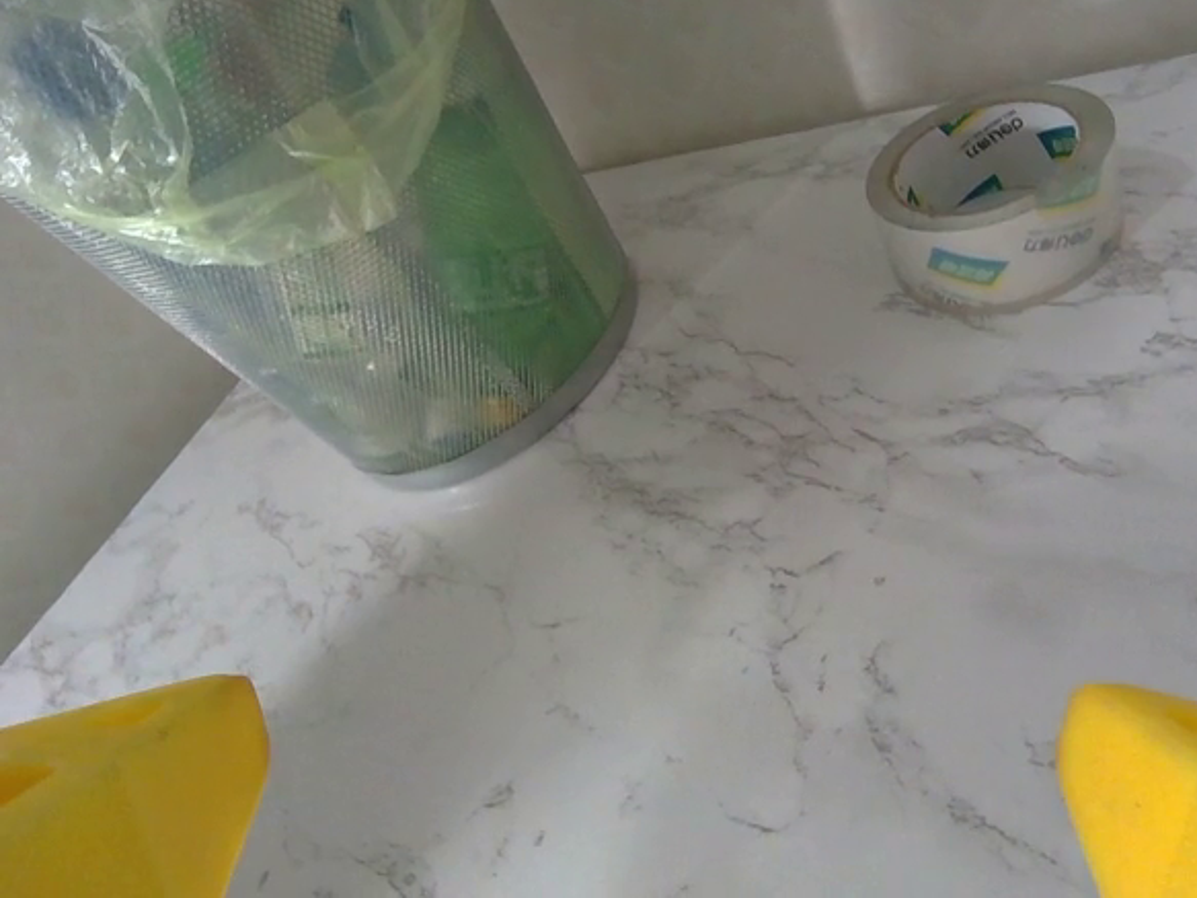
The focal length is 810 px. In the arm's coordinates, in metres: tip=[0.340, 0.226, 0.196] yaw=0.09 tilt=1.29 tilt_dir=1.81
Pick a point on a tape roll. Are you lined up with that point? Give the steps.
Tape roll: at (1033, 210)
Going straight down, the gripper lands: below the picture
Error right in the picture: about 0.099 m
Error up in the picture: about 0.241 m
Picture right, in the arm's axes = (cos(yaw), sin(yaw)) = (cos(0.09), sin(0.09)) = (0.996, 0.090)
Picture up, in the arm's axes = (-sin(yaw), cos(yaw)) = (-0.090, 0.996)
Move = error right * picture right + error up * picture up = 0.099 * (0.996, 0.090) + 0.241 * (-0.090, 0.996) = (0.077, 0.249) m
Goal = tip + move = (0.340, 0.226) + (0.077, 0.249) = (0.417, 0.475) m
Length of the move = sqrt(0.077^2 + 0.249^2) = 0.261 m
Lined up (within 0.02 m)? 0.261 >= 0.02, so no
